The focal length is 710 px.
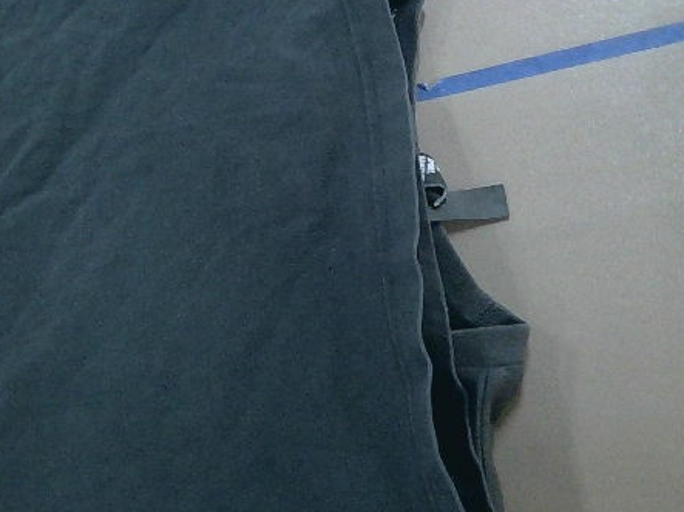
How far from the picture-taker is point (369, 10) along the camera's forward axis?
0.35m

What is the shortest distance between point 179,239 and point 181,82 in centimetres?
9.0

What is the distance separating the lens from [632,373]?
0.909ft

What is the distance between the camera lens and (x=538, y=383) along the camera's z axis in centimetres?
28.7

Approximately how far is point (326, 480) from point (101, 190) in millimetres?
192

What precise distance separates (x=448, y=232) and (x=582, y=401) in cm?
9.0

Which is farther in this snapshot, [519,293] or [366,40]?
[366,40]

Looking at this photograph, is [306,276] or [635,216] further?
[306,276]

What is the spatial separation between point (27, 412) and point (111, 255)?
0.277ft

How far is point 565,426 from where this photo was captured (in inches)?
10.97

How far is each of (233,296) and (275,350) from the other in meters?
0.03

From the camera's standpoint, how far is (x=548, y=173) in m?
0.31

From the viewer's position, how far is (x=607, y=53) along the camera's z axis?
0.32 meters

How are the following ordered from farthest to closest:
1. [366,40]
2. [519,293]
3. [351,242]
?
1. [366,40]
2. [351,242]
3. [519,293]

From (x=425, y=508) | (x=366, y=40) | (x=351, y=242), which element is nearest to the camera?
(x=425, y=508)

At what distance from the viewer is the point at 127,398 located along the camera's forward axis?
13.17 inches

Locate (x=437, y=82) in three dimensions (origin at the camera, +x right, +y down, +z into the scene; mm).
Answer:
(46, -84, 341)

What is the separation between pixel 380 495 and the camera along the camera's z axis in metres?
0.28

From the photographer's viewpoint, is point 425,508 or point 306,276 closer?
point 425,508

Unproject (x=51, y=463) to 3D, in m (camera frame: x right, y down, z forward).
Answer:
(-0.134, 0.096, 0.336)

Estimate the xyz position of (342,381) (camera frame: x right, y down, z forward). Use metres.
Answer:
(0.000, 0.053, 0.303)

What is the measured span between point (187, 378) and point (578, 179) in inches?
7.68

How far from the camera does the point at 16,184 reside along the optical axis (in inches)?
15.51
